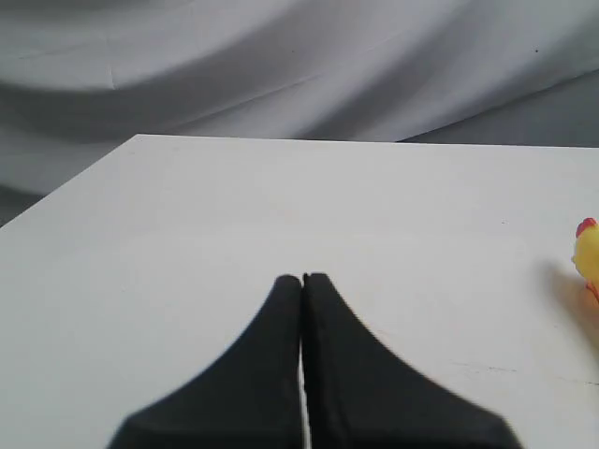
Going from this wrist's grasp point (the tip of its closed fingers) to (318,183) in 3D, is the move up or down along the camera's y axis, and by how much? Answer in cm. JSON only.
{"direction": "up", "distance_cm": 5.7}

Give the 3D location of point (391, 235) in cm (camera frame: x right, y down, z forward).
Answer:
(9.7, 3.3, 47.7)

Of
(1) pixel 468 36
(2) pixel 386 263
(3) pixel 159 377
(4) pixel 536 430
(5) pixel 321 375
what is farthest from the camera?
(1) pixel 468 36

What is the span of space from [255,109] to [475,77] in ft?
1.43

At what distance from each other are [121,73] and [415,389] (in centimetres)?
107.6

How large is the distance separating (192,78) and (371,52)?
379 mm

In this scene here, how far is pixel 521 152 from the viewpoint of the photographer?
62.5 centimetres

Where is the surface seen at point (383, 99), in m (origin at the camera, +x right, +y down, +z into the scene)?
(0.163, -0.198, 0.879)

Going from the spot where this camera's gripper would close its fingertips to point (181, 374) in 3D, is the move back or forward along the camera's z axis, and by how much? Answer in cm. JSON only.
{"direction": "forward", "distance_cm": 22.1}

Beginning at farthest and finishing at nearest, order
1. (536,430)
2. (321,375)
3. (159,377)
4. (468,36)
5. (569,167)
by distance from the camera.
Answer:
1. (468,36)
2. (569,167)
3. (159,377)
4. (536,430)
5. (321,375)

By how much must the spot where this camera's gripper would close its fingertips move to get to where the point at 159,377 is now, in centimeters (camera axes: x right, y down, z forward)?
(-10.3, 9.5, 22.0)

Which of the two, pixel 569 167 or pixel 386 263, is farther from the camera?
pixel 569 167

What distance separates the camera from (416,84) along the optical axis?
85.3 centimetres

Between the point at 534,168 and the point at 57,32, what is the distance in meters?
0.98

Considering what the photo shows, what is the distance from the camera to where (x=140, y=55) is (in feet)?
3.22

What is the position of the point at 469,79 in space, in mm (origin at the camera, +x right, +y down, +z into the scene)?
(308, -222, 833)

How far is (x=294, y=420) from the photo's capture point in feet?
0.18

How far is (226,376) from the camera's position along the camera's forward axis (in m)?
0.07

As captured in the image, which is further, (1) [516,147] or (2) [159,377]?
(1) [516,147]

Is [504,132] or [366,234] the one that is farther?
[504,132]

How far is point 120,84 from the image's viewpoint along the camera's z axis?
102.1 centimetres

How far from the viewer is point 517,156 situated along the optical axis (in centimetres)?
61.4

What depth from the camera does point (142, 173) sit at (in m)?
0.64

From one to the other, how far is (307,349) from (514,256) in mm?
391

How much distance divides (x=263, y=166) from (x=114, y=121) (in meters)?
0.61

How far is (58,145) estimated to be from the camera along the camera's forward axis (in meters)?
1.18

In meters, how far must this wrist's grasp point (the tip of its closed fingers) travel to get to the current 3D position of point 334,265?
0.32
